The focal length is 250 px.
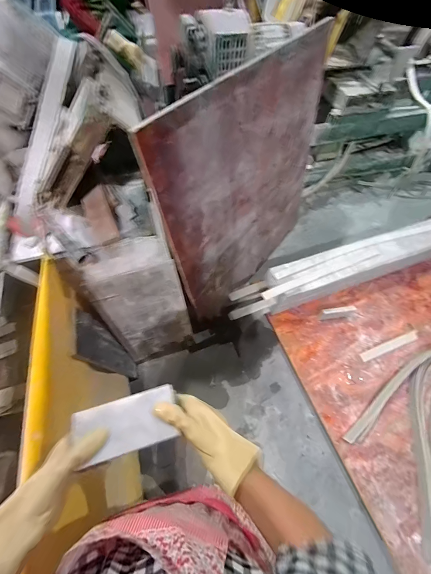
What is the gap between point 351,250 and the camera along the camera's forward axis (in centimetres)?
120.4

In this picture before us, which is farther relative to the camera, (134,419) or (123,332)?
(123,332)

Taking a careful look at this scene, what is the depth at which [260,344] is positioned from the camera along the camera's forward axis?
130.3 centimetres

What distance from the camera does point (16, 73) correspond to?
575mm

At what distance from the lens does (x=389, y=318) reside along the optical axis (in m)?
1.26

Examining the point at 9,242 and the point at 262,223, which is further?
the point at 262,223

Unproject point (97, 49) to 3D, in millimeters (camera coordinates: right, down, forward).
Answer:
(-298, -599, 631)

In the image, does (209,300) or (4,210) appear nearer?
(4,210)

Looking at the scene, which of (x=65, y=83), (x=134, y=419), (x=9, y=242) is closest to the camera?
(x=134, y=419)

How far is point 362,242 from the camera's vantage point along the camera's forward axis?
1254mm

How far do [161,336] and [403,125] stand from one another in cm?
210.2

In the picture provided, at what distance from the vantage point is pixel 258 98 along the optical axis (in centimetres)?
81.9

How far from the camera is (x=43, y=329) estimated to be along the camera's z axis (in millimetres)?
581

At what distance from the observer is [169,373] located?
48.48 inches

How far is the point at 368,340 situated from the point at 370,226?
3.796 ft

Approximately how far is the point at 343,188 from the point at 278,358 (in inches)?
58.13

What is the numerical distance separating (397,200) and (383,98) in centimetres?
94.2

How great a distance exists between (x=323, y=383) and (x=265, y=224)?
808 millimetres

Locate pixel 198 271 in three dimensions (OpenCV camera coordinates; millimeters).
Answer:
(-71, -64, 1038)

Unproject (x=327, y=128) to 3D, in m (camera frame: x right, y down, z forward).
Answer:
(0.653, -0.924, 1.458)

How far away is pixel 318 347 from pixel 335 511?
66.7cm

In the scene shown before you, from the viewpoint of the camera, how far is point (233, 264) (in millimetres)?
1243

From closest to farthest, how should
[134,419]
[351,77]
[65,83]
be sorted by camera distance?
[134,419], [65,83], [351,77]
